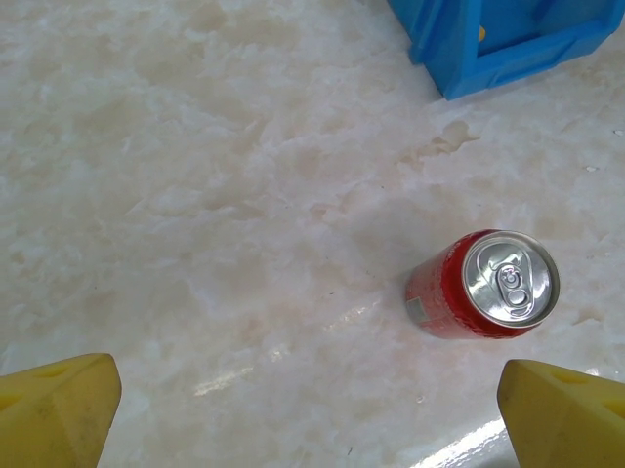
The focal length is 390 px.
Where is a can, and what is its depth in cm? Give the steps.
Position in the image: (491, 287)
Opposite edges: (482, 230), (482, 336)
Span in pixels = 336 − 230 = 106 px
Actual span ≈ 6.0 cm
Distance = focal length × actual span ÷ span in pixels = 390 × 6.0 ÷ 106 = 22.1 cm
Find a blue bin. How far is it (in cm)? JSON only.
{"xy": [441, 39], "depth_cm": 32.9}
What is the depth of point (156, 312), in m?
0.318
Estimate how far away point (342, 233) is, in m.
0.336
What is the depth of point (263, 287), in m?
0.324
